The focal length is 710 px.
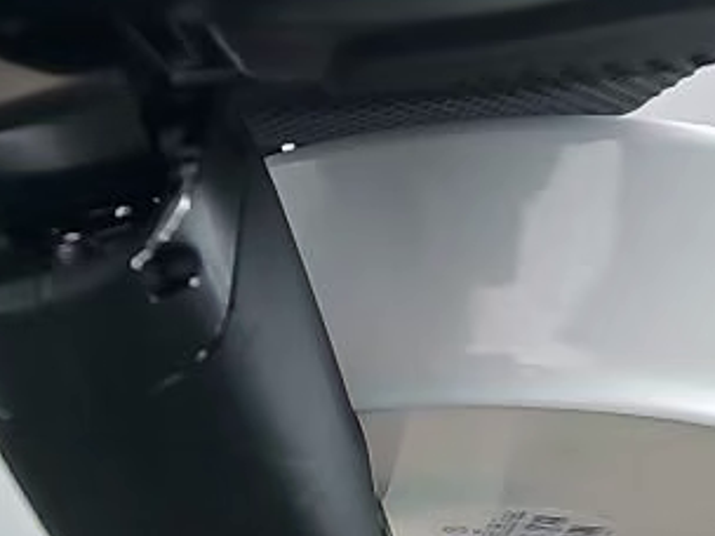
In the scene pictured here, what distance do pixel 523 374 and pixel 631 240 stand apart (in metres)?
0.025

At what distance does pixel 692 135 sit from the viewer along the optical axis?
4.09 inches

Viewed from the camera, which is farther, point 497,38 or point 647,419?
point 647,419

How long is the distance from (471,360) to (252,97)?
0.052 meters

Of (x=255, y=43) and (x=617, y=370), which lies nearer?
(x=255, y=43)

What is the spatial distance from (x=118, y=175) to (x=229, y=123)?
0.011 m

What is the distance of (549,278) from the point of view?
0.340 feet

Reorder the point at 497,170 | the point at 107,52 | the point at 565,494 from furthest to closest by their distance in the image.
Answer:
the point at 565,494 > the point at 497,170 > the point at 107,52

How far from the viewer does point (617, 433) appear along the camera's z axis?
0.111m

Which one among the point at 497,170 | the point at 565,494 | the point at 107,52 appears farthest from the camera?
the point at 565,494

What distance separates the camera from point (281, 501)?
6.7 centimetres

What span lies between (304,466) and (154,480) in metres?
0.014

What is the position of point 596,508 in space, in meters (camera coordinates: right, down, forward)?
(0.049, 0.049, 0.142)

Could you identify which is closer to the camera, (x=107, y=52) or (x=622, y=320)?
(x=107, y=52)

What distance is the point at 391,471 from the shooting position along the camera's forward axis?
124mm

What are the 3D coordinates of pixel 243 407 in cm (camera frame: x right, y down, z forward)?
(-1.0, 1.3, 6.3)

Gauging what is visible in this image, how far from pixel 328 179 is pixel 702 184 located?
5.5cm

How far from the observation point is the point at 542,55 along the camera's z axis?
0.060 metres

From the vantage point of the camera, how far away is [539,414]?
4.10 inches

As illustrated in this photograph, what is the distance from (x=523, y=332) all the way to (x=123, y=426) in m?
0.062

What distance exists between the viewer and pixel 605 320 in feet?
0.343

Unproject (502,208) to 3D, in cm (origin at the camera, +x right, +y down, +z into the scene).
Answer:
(2.1, -0.9, 10.3)

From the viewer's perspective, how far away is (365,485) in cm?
8.0
